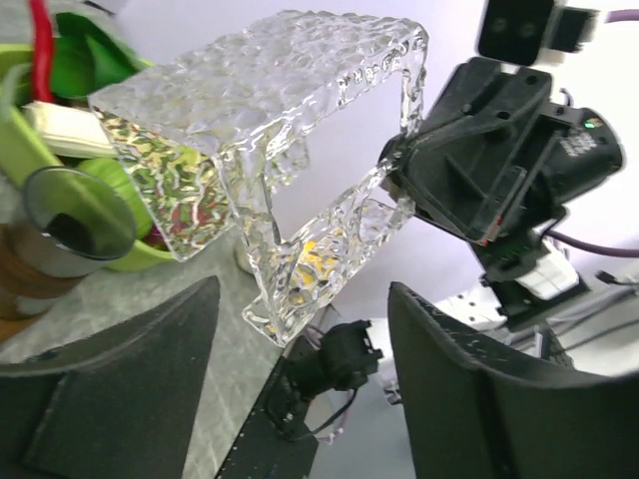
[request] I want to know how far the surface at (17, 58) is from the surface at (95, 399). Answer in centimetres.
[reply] Around 48 centimetres.
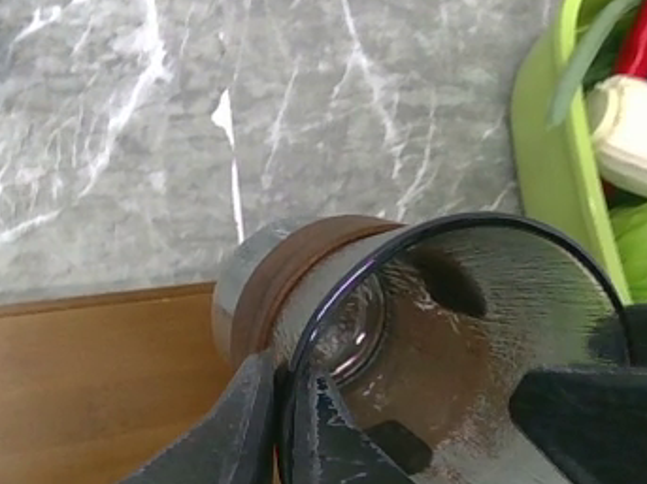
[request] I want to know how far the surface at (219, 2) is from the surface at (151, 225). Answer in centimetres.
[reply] Around 12 centimetres.
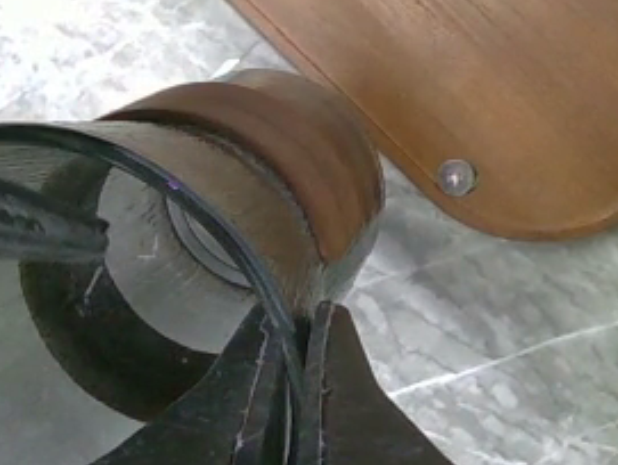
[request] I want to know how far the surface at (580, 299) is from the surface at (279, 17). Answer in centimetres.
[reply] Around 14 centimetres.
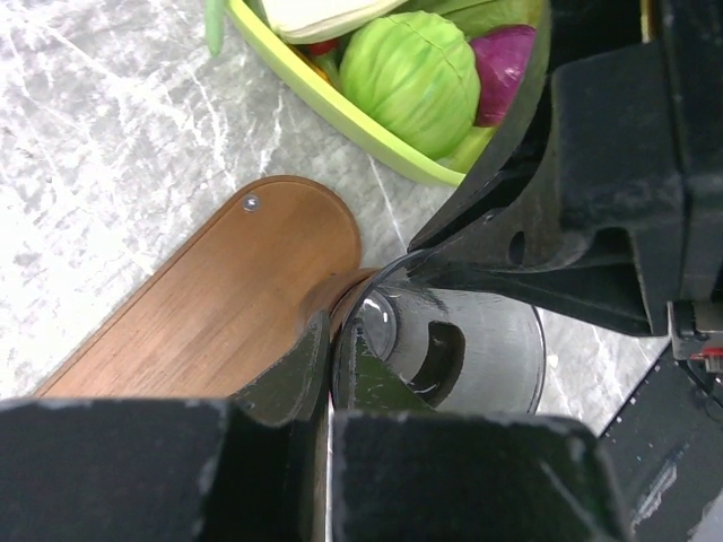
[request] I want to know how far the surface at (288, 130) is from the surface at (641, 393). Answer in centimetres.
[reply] Around 36 centimetres.
